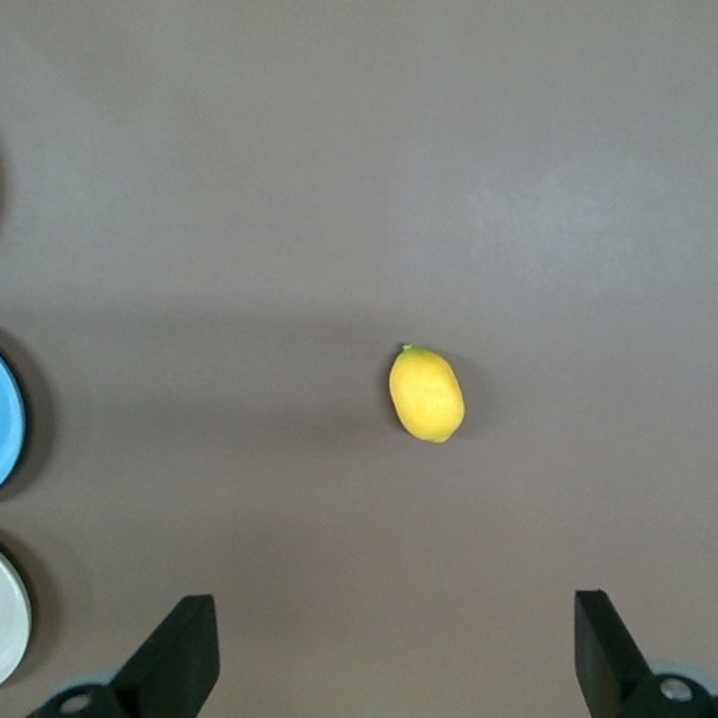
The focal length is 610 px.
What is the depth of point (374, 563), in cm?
61.2
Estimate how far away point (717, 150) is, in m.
0.531
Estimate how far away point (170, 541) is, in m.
0.615
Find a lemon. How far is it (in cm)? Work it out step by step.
Position in the image: (424, 388)
Endpoints: (410, 345), (442, 442)
Size in the image = √((442 - 410)² + (442 - 345)²) = 102 px
Actual size ≈ 9.0 cm
Depth = focal length · actual size / size in the image = 610 · 9.0 / 102 = 53.8 cm
